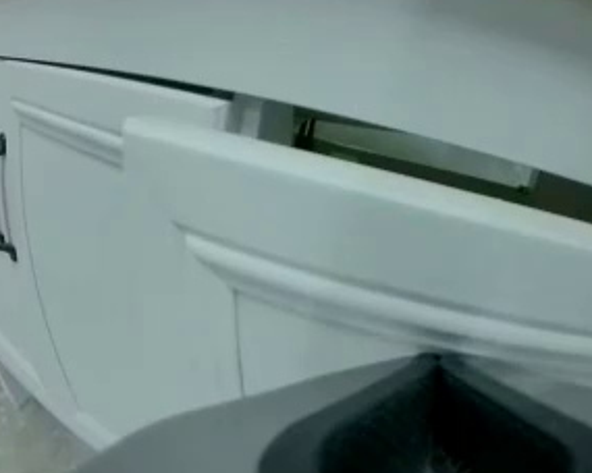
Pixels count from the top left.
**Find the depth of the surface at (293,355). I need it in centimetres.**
13.9 centimetres

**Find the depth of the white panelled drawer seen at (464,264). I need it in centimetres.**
9.2 centimetres

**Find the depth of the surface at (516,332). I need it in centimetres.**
8.9 centimetres

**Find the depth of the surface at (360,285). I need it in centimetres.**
11.1 centimetres

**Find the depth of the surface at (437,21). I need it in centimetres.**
9.6 centimetres

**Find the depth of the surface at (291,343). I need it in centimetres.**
13.7 centimetres

